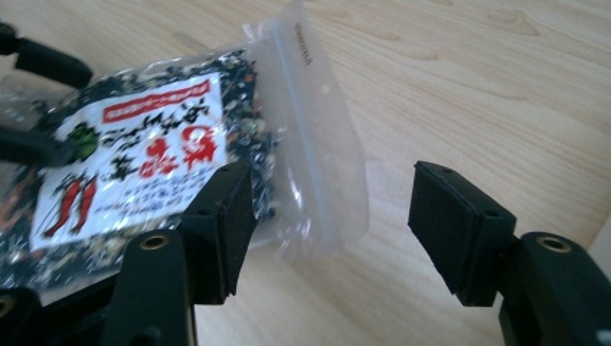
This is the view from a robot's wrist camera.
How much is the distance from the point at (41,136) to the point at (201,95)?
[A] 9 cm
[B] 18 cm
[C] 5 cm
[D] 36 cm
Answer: [A]
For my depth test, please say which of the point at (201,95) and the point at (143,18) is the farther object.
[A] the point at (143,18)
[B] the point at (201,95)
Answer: [A]
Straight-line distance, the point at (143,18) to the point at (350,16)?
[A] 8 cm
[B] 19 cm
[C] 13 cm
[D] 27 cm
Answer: [B]
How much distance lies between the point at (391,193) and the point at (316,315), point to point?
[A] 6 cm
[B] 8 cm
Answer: [B]
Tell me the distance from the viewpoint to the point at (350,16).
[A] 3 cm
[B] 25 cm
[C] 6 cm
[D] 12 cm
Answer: [B]
